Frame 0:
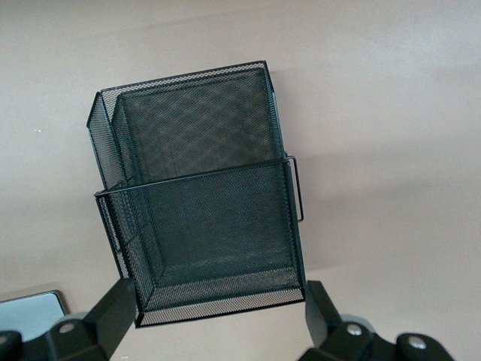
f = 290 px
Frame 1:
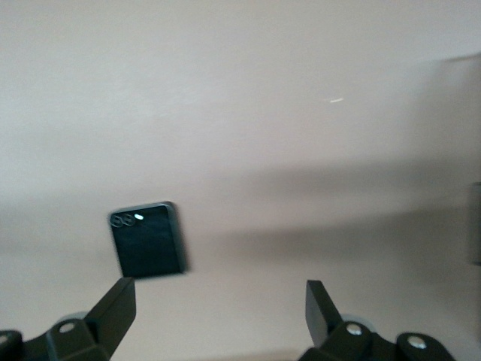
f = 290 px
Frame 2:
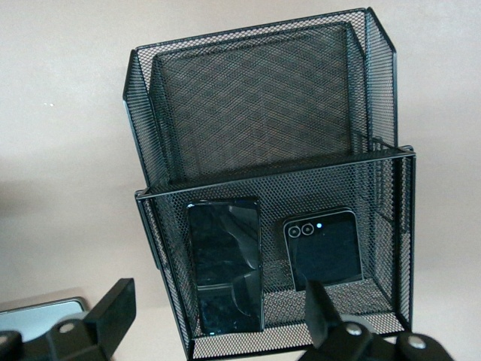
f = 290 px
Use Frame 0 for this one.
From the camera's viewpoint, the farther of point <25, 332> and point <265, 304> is point <25, 332>.
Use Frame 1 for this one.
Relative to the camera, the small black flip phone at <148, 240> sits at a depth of 324 millimeters.
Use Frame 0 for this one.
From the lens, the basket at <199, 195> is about 518 millimeters away.
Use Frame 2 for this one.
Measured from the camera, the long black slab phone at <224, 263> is 296 millimeters away.
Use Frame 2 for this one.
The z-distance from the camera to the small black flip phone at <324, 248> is 289 millimeters.
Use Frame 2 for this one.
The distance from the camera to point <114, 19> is 352 millimeters.
